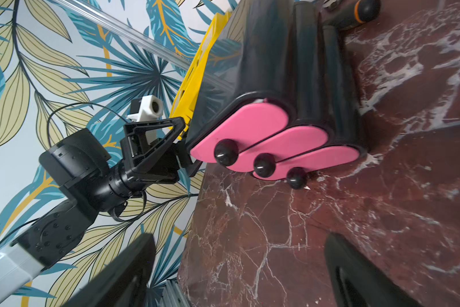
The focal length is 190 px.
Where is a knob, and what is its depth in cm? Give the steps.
Pixel: (227, 150)
Edges: (226, 139), (226, 166)
Size in pixels = 166 - 139 = 27 px
Physical size ≈ 2.9 cm
Depth = focal length · physical size / size in pixels = 190 · 2.9 / 27 = 20.4 cm
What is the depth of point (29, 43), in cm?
57.4
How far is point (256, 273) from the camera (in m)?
0.334
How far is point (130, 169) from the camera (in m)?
0.240
